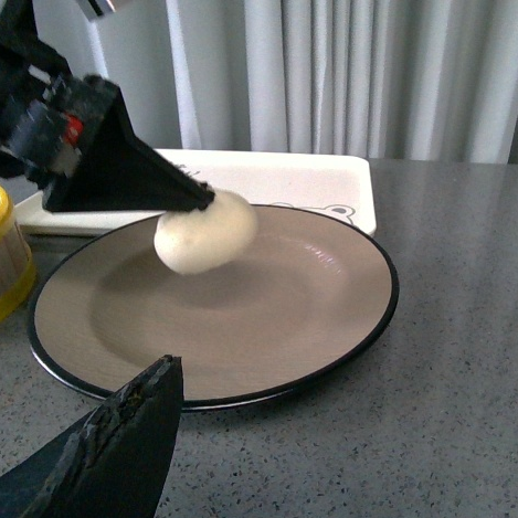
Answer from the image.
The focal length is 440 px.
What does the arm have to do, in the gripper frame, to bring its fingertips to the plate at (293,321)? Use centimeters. 2.4 centimeters to the left, 10.4 centimeters down, 15.8 centimeters forward.
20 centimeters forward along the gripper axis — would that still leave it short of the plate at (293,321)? No.
